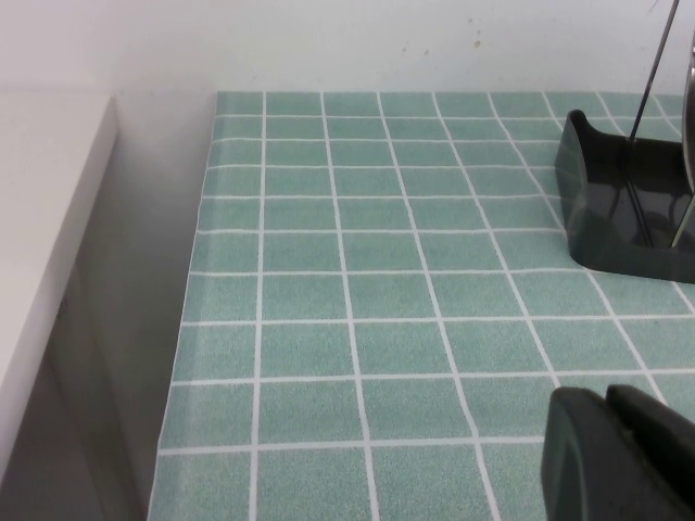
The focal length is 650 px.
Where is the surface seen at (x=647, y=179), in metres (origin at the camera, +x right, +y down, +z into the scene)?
(0.237, -0.070, 0.515)

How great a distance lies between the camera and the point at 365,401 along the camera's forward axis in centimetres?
32.1

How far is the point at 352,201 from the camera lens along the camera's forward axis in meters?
0.465

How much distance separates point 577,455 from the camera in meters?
0.091

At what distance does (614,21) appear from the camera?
0.590 m

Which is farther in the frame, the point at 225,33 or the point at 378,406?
the point at 225,33

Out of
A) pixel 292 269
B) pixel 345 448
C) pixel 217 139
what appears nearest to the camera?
pixel 345 448

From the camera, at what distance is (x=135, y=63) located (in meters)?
0.572

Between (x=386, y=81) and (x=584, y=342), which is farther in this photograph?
(x=386, y=81)

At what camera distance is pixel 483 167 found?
51.0 centimetres

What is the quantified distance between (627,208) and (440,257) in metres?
0.163

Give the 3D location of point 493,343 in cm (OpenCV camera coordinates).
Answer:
(8.2, 4.0, 35.7)

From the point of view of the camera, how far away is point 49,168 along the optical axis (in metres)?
0.480

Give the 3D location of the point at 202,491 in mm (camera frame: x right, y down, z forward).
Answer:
(-59, 94, 278)

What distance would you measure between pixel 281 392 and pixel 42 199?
0.790 feet

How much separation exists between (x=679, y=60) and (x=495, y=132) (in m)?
0.211

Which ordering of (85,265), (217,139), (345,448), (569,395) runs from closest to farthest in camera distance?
(569,395), (345,448), (217,139), (85,265)

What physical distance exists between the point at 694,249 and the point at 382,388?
250mm

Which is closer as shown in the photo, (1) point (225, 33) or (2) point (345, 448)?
(2) point (345, 448)

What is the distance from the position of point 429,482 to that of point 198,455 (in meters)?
0.102

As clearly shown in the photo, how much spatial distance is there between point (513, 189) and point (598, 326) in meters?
0.148

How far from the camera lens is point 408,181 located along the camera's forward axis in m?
0.489

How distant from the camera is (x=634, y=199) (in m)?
0.493
